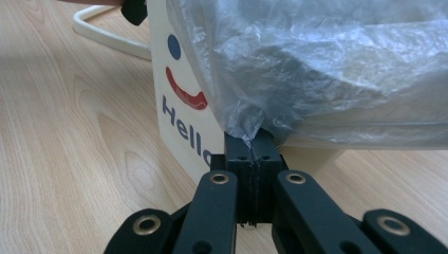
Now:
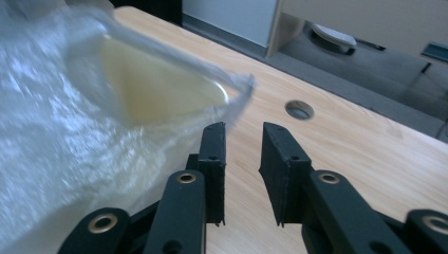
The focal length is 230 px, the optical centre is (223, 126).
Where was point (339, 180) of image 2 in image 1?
on the gripper
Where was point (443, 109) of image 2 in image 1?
out of view
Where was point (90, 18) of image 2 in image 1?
out of view
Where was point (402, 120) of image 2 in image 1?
out of view
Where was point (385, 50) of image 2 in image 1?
out of view
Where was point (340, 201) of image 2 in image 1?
on the gripper
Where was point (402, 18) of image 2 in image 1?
out of view
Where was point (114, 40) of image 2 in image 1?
out of view
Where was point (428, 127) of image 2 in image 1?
out of view
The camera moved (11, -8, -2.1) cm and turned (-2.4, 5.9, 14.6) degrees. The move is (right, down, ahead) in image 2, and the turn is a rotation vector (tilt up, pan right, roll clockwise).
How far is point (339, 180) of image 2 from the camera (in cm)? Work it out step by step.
Same point in image 1: it moves with the camera, so can't triangulate
Depth by eye ≈ 7.0 cm
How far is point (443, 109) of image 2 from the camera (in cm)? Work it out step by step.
Same point in image 1: out of view, so can't triangulate
Depth by eye ≈ 137.7 cm
